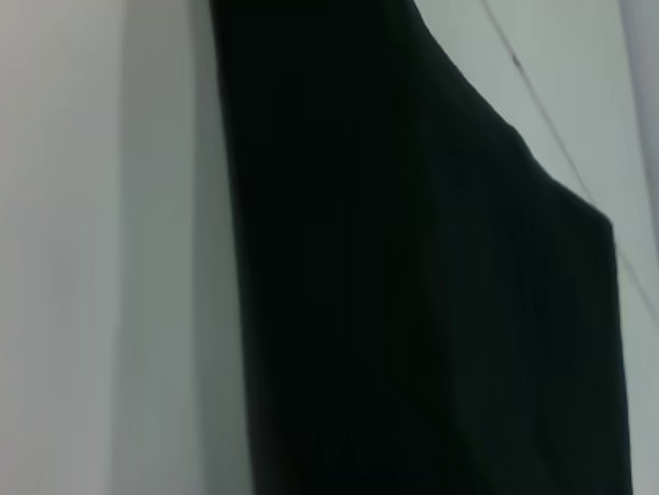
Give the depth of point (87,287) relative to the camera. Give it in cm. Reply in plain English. The camera is 17.6 centimetres from point (87,287).
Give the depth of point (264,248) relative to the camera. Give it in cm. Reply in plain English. The camera is 22.4 centimetres from point (264,248).
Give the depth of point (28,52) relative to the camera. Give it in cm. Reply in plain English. The camera is 17.7 centimetres from point (28,52).
